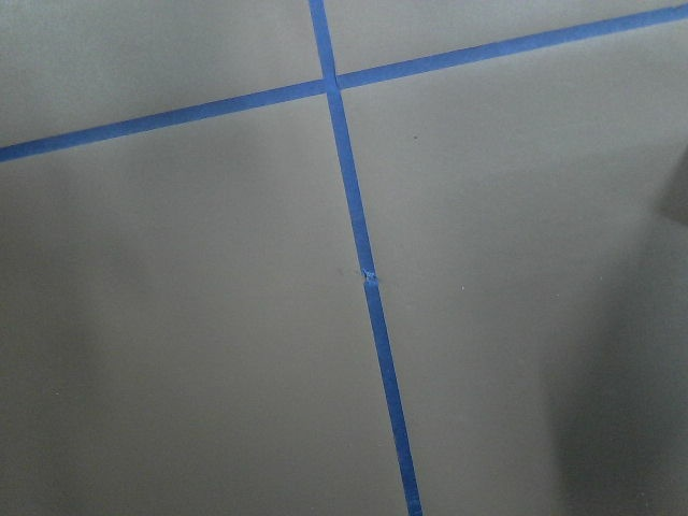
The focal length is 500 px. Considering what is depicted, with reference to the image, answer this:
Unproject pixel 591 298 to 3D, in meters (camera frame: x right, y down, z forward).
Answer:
(0.172, 0.026, 0.347)

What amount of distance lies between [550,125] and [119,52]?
30.5 centimetres

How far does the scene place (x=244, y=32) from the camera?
0.348 m

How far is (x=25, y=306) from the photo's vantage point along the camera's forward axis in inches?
14.48

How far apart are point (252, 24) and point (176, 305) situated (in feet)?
0.675

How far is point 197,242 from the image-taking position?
1.177 ft

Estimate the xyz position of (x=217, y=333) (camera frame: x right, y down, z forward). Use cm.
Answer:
(-9.2, 5.3, 36.2)

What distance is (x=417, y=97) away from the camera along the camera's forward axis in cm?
34.4

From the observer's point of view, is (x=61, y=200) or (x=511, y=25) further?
(x=61, y=200)

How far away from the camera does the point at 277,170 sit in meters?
0.353

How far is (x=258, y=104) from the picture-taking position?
35.1cm

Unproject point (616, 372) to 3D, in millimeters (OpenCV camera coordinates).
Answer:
(190, 78, 349)

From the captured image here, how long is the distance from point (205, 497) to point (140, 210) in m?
0.216

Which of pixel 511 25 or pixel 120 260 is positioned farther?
pixel 120 260

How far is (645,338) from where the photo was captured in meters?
0.347

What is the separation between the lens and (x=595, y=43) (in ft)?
1.102

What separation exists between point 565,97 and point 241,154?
226 millimetres

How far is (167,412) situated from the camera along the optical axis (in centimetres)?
36.7

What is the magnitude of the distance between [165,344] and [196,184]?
0.118 metres

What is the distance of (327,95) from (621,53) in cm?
20.1
